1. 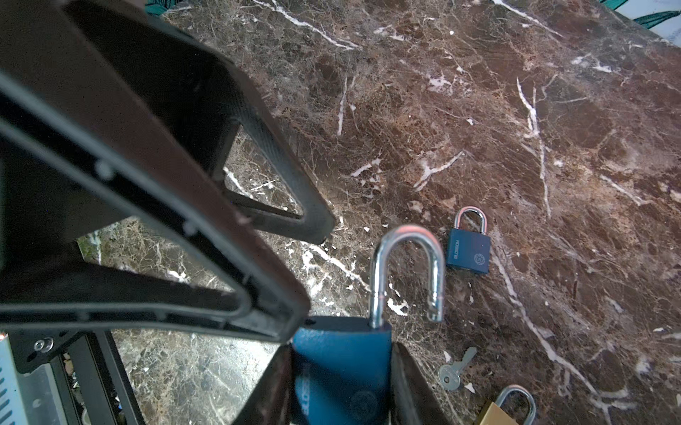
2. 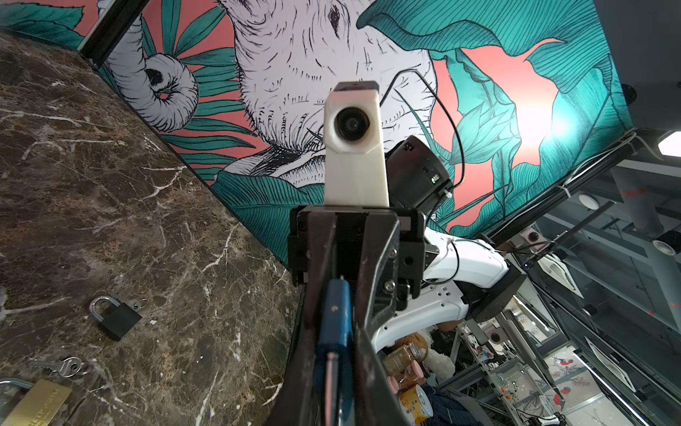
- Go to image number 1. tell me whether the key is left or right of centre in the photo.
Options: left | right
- right
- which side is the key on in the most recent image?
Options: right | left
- left
